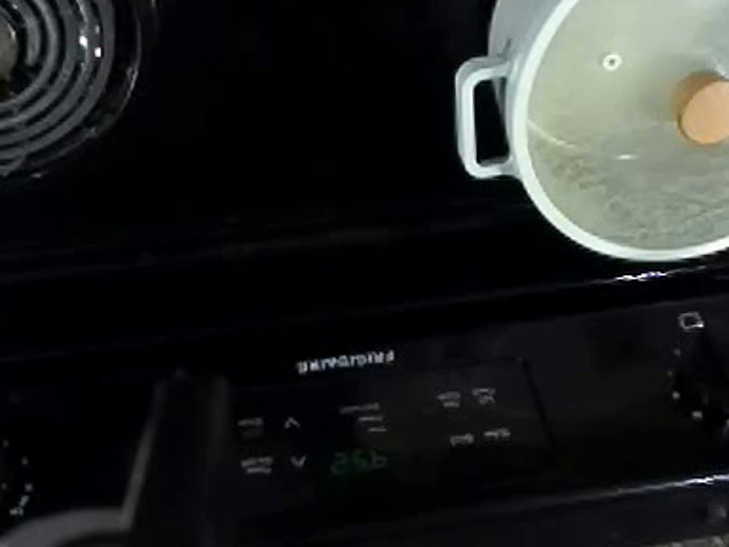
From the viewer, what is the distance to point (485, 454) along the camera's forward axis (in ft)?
2.931

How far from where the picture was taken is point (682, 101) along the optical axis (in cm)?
84.8

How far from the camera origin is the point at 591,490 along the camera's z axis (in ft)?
2.889

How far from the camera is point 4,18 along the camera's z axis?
846 mm

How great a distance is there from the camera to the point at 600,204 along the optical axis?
874 millimetres

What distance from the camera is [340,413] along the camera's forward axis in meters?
0.901

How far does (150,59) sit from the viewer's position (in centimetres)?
89.0

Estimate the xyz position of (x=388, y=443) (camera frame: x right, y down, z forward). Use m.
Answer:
(0.015, 0.109, 0.890)

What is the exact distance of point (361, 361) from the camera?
0.931m

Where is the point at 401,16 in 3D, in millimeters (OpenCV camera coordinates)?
(24, -167, 907)

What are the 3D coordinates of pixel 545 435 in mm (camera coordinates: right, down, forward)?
(118, 106, 907)

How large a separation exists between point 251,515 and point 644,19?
1.266 ft

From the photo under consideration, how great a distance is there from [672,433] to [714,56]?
0.806 ft

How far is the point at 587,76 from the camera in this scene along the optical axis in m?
0.861
